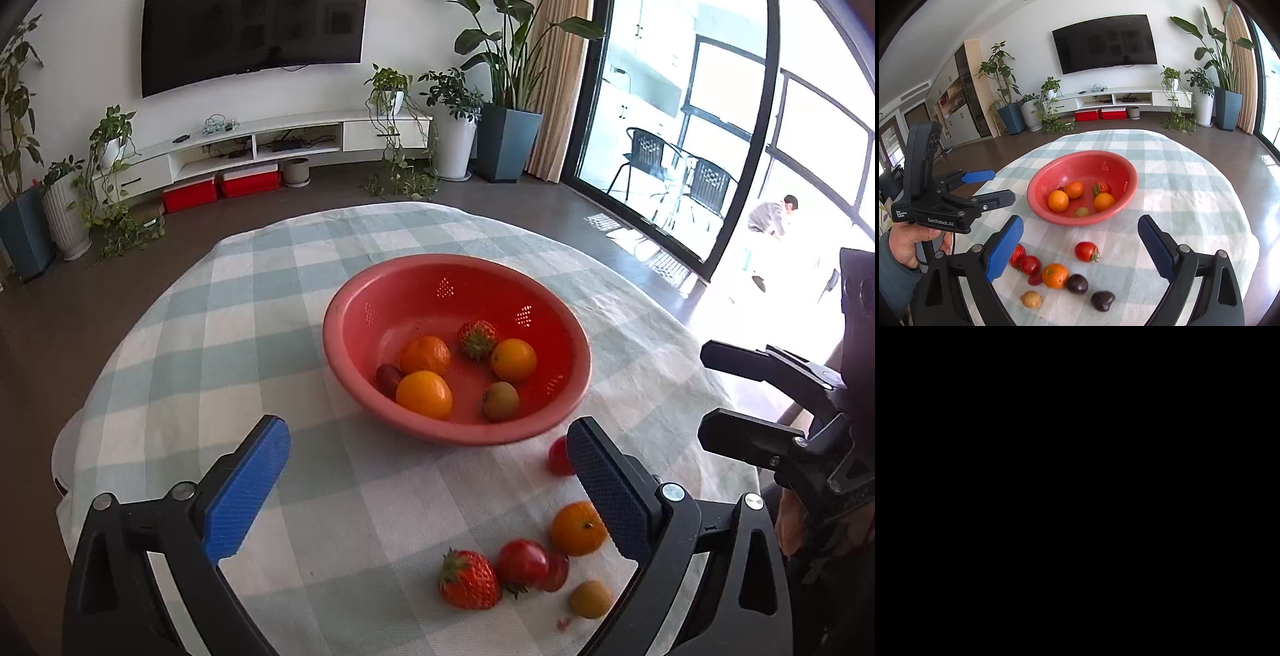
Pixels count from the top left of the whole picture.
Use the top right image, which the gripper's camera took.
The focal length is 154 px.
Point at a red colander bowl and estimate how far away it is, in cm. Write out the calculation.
Position in the image: (1039, 205)
Edge pixels: (1026, 199), (1137, 178)
Size in the image = √((1137 − 1026)² + (199 − 178)²) = 113 px
Real size ≈ 18.3 cm
Depth = focal length × real size ÷ size in the image = 154 × 18.3 ÷ 113 = 24.9 cm
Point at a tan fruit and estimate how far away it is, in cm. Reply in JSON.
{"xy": [1031, 299], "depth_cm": 13.8}
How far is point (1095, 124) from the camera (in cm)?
194.5
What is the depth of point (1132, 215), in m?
0.241
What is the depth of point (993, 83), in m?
2.198
